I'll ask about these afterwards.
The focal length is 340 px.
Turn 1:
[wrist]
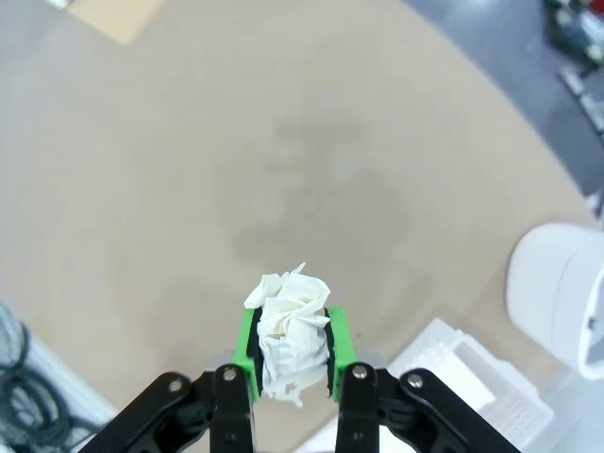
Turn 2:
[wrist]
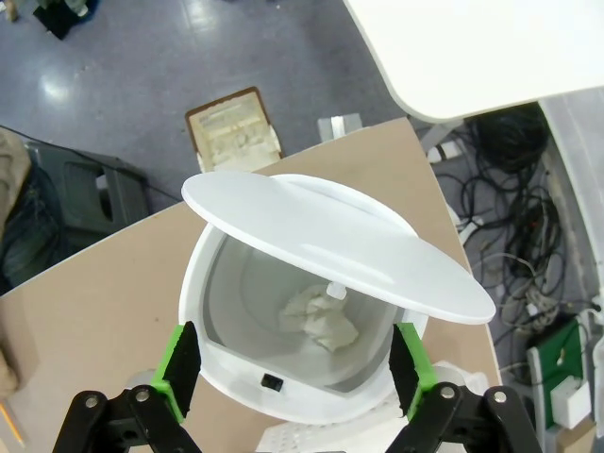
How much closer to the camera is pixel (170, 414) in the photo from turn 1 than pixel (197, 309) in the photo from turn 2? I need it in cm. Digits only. 9.8
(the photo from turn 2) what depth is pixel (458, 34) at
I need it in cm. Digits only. 32.3
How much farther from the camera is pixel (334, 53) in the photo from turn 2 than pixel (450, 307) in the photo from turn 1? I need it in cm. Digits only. 87.6
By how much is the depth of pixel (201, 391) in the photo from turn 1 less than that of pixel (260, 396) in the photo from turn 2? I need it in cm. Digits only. 8.2
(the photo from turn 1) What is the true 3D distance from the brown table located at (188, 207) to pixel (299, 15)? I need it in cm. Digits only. 22.3
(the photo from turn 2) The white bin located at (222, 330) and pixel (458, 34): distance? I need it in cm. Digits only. 39.2
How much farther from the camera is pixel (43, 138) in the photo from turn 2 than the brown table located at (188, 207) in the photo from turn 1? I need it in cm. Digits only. 89.5
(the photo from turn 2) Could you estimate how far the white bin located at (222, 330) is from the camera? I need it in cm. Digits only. 20.2
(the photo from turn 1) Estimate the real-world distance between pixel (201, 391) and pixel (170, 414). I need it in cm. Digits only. 1.3
